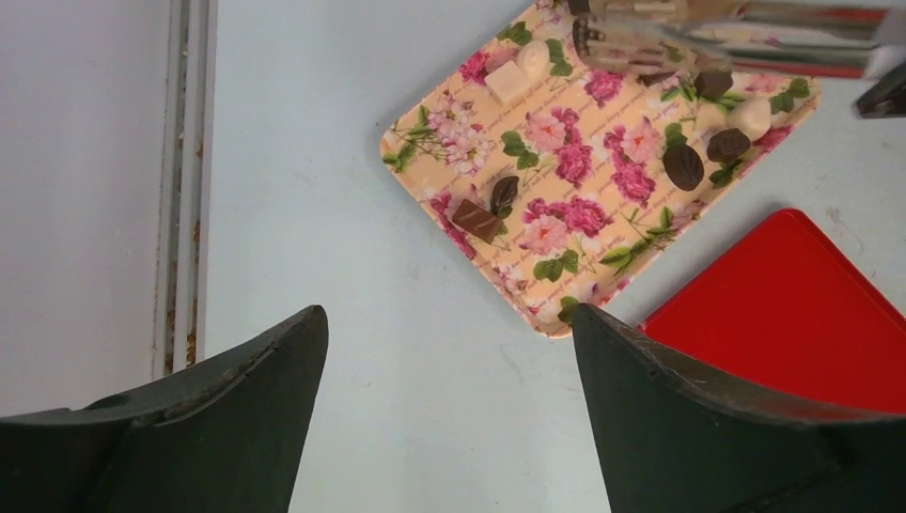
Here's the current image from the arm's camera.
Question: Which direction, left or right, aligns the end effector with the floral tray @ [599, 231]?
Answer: Right.

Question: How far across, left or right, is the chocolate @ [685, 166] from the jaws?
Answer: Right 17.7 cm.

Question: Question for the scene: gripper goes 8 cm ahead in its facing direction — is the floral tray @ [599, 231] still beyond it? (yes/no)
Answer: Yes.

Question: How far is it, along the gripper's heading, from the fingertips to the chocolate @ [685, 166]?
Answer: 19.1 cm.

